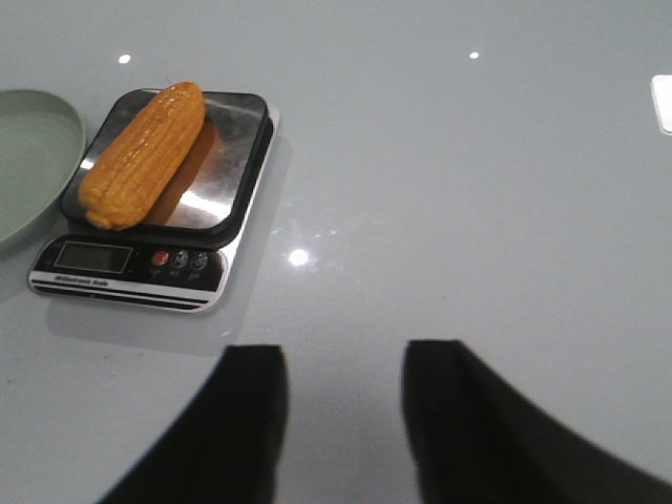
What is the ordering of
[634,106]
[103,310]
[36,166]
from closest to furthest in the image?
1. [103,310]
2. [634,106]
3. [36,166]

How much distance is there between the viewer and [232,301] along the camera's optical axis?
1.202 ft

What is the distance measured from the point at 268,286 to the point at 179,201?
3.51 inches

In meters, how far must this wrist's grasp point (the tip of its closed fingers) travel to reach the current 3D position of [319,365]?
0.22

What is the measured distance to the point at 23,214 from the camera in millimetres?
425

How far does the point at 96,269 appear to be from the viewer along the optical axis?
36.5 cm

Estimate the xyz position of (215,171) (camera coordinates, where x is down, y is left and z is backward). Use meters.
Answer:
(-0.051, 0.087, -0.385)

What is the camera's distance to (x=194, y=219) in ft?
1.19

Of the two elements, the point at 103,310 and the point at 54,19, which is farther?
the point at 54,19

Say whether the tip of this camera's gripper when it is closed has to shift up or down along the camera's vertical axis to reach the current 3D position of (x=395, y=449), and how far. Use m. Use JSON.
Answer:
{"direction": "down", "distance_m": 0.089}

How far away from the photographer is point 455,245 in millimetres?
373

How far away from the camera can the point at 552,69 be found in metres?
0.46

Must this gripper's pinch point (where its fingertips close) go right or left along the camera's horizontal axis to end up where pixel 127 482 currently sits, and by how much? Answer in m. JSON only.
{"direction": "left", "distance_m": 0.035}

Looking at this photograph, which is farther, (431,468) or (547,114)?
(547,114)

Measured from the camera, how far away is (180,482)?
0.232ft

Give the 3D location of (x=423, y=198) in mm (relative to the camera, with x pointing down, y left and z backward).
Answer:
(-32, -70, -399)

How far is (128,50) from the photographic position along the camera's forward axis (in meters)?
0.55

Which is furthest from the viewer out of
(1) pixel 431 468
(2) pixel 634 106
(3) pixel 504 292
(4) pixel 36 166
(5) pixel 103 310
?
(4) pixel 36 166

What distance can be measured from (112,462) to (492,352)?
0.24m

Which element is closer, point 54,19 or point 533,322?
point 533,322

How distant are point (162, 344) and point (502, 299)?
23.2cm

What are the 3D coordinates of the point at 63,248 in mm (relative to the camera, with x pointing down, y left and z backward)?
(6, 196, -379)

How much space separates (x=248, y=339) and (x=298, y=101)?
23.5 centimetres

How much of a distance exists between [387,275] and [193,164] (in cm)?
16.8

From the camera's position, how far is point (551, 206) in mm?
381

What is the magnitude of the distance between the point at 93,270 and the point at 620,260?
361mm

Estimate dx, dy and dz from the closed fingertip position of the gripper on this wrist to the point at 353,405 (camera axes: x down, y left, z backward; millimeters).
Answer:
(70, -9, -201)
